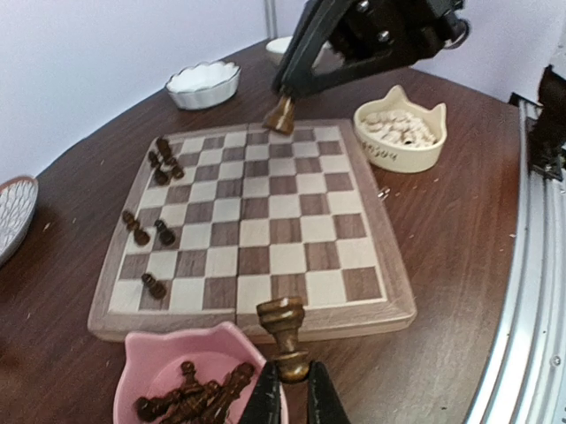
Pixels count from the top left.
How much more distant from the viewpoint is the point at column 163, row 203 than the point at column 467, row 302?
2.6 in
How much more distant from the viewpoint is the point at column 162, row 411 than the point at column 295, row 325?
3.4 in
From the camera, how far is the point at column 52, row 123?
16.6 in
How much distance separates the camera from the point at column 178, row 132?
17.5 in
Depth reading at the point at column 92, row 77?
17.8 in
